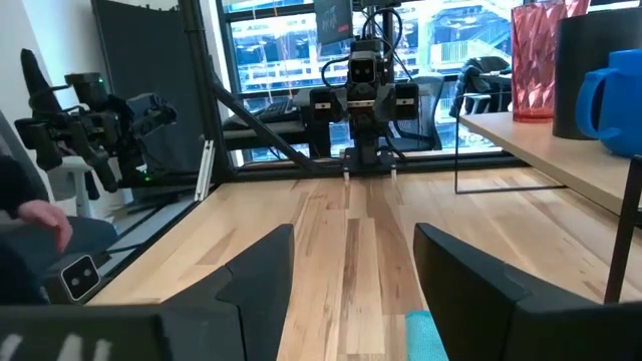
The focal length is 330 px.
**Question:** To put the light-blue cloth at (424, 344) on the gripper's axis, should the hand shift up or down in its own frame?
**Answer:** down

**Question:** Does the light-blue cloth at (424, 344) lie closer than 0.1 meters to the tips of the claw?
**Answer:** No.

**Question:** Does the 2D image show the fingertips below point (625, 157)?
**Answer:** Yes.

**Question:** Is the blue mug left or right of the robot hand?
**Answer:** right

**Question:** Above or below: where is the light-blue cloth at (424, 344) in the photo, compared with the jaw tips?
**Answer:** Below.

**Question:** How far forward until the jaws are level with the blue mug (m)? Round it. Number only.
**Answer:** 0.19

